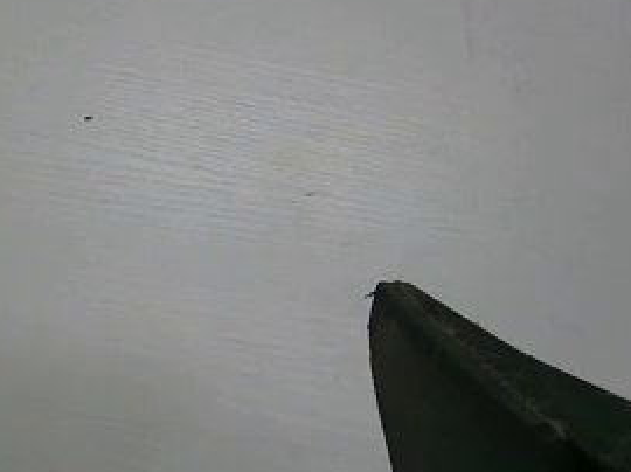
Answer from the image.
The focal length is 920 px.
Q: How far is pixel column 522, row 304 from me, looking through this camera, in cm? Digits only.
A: 45.3
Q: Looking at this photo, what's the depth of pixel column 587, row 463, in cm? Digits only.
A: 8.2
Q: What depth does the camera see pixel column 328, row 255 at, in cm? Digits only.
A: 43.6
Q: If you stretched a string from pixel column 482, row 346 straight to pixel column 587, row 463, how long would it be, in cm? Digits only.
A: 3.4
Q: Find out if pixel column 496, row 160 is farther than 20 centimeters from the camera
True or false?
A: true
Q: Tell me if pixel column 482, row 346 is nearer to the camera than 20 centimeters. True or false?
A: true
